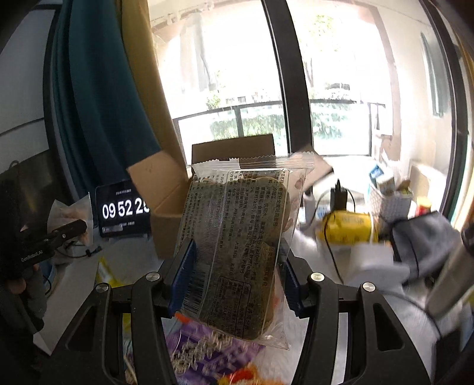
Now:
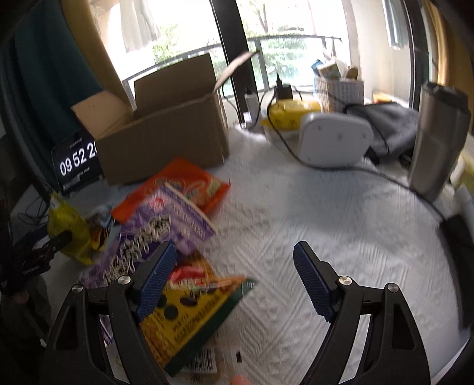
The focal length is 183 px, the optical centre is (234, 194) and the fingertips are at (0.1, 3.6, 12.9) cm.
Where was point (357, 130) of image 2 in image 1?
[398, 274]
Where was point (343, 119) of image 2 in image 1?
[390, 268]
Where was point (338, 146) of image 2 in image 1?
[380, 282]
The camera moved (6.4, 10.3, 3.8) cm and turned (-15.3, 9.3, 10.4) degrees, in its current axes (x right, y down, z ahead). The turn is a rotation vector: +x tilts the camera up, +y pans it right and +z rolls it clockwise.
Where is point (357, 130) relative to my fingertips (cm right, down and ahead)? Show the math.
In image 1: (398, 274)
Lens distortion: too large to triangulate
Depth by eye ≈ 18.2 cm
Right of the camera ≈ 15.5 cm
Down from the camera ≈ -8.1 cm
Offset = (right, down, depth) - fingertips = (15.5, -8.1, 18.2) - (0.1, 3.6, 12.9) = (15.4, -11.7, 5.3) cm
If I closed now, would that point be between the fingertips? no
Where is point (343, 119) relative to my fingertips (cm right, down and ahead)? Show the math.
In image 1: (390, 268)
Lens distortion: too large to triangulate
Depth by eye ≈ 17.8 cm
Right of the camera ≈ 13.1 cm
Down from the camera ≈ -9.0 cm
Offset = (right, down, depth) - fingertips = (13.1, -9.0, 17.8) - (0.1, 3.6, 12.9) = (13.0, -12.6, 4.9) cm
If I closed now, would that point be between the fingertips? no
